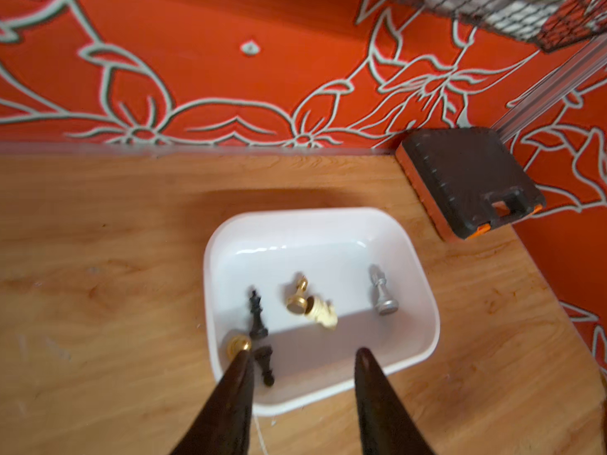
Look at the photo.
Operator: How far forward is the black pawn seen at x=263, y=353, measured from the fingertips along where the gripper points?
Robot: Approximately 0.125m
Operator: State the lateral offset of the black pawn seen at x=263, y=353 with respect to the gripper tips.
Robot: Left 0.039m
